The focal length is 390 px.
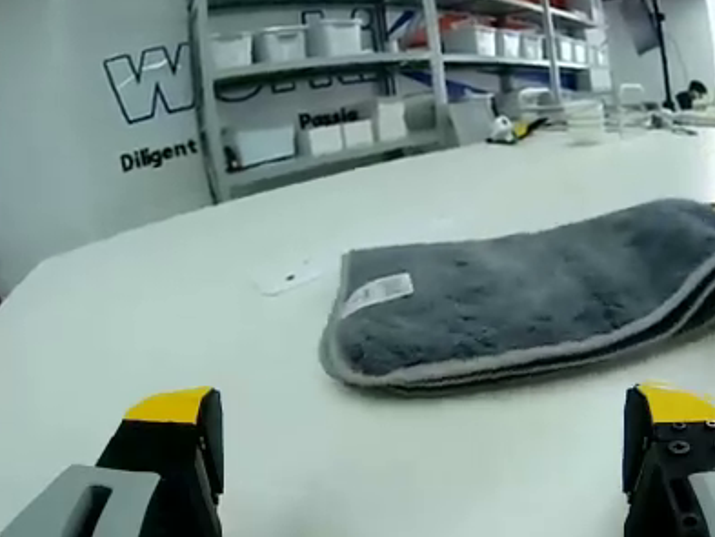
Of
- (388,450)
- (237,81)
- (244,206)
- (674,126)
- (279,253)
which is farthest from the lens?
(237,81)

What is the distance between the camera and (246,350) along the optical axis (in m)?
0.268

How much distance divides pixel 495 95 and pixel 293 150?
2008 millimetres

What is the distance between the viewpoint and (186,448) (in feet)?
0.269

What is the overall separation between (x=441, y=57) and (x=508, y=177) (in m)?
1.962

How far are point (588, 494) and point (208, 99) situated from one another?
6.387 feet

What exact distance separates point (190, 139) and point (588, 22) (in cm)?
433.1

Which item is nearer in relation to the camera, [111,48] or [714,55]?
[111,48]

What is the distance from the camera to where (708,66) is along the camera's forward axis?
11.238 ft

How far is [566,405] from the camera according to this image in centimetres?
16.0

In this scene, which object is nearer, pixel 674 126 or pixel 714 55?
pixel 674 126

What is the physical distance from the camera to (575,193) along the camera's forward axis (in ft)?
1.566

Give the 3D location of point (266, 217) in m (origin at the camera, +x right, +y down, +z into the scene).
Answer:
(-0.159, -0.085, 0.653)

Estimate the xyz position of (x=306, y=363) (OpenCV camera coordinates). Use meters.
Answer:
(-0.034, 0.061, 0.243)

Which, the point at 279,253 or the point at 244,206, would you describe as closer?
the point at 279,253

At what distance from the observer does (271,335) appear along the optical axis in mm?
282

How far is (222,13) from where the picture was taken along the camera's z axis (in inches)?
79.90

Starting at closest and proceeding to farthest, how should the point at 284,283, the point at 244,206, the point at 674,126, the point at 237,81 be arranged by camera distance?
1. the point at 284,283
2. the point at 244,206
3. the point at 674,126
4. the point at 237,81

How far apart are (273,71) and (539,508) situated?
87.78 inches

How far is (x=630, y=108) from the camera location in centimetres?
96.6

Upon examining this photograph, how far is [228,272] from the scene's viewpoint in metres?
0.429

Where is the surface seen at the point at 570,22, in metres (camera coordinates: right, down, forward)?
(2.322, -2.753, 3.210)

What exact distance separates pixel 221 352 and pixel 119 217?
232.3cm
